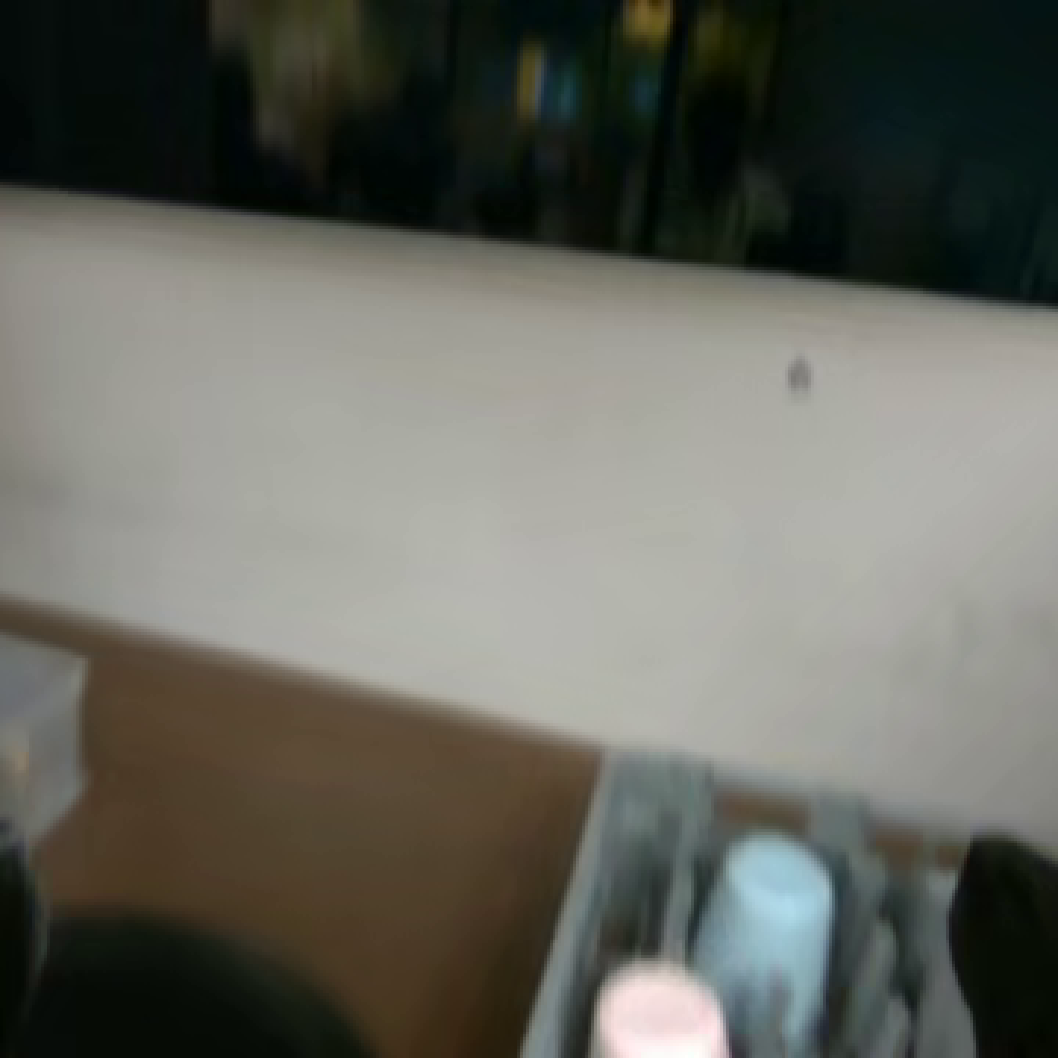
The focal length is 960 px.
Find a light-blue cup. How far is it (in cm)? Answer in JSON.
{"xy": [765, 936], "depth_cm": 49.9}
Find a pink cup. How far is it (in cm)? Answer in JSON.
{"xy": [659, 1009], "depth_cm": 42.3}
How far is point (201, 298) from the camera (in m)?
0.795
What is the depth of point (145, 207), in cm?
78.8
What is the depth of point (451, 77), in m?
0.701
